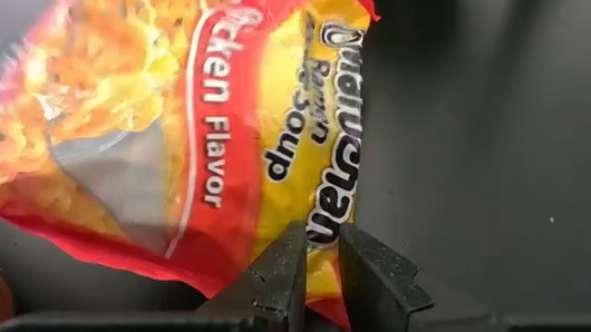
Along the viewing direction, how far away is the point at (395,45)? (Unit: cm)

around 18.6 cm

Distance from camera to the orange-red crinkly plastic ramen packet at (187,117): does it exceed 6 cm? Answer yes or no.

yes

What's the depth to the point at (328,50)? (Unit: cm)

around 12.7 cm

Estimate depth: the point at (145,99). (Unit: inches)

around 4.3 in

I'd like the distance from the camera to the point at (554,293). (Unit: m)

around 0.107 m

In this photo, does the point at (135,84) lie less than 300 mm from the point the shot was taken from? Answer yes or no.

yes

